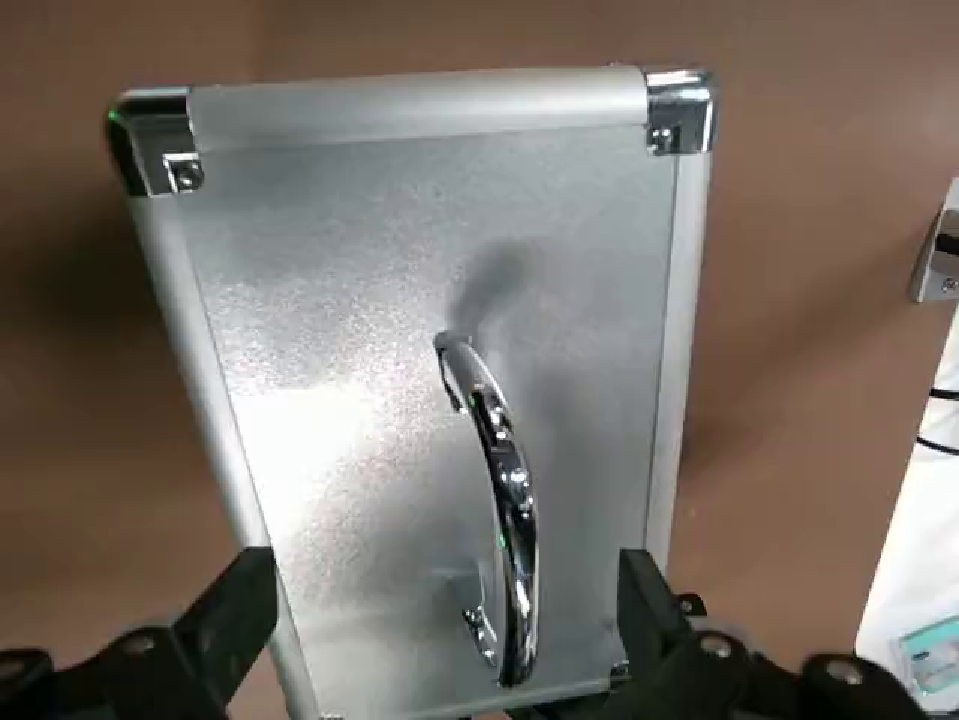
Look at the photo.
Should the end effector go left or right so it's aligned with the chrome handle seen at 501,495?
I'd say right.
